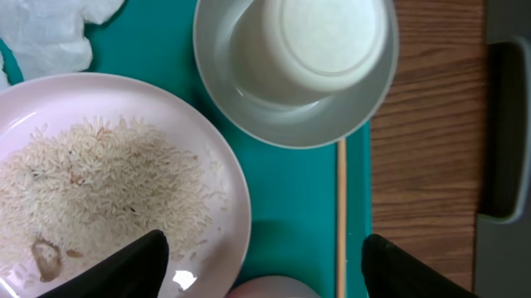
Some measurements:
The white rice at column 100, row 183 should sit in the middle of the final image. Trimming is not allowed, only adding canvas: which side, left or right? left
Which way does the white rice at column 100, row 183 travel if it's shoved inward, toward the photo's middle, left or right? right
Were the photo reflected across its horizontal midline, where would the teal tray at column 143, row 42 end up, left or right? left
